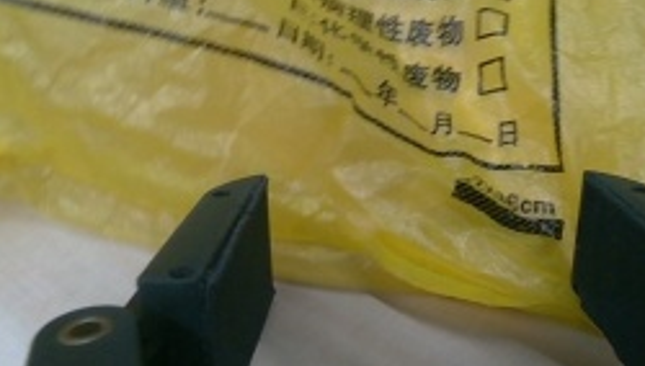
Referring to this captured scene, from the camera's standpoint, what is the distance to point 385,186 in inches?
3.82

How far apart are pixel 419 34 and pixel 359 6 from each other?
0.55 inches

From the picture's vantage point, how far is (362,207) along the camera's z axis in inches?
3.76

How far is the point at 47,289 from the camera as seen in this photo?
11.4 cm

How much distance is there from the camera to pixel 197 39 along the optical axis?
0.101 m

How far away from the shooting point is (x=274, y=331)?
0.106m

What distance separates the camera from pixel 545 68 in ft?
0.330

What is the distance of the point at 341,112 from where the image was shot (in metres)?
0.100

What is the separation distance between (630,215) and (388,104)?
0.046 metres

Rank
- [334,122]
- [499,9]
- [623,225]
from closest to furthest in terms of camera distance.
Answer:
[623,225] → [334,122] → [499,9]

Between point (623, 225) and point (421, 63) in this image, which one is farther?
point (421, 63)

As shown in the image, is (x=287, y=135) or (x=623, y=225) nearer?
(x=623, y=225)

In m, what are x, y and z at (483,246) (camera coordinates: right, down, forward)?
(0.027, 0.011, 0.093)

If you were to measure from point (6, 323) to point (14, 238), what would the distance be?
0.056ft

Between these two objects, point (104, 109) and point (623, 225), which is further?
point (104, 109)

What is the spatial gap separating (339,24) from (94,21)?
44 millimetres

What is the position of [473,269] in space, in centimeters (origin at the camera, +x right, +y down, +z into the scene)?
(2.6, 1.5, 9.6)

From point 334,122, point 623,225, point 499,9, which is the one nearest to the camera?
point 623,225

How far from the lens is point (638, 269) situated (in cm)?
7.1

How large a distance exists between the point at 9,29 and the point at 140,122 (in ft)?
0.119

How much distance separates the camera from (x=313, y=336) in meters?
0.105

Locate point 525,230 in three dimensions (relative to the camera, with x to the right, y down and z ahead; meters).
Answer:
(0.035, 0.008, 0.093)

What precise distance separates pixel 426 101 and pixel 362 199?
0.88 inches
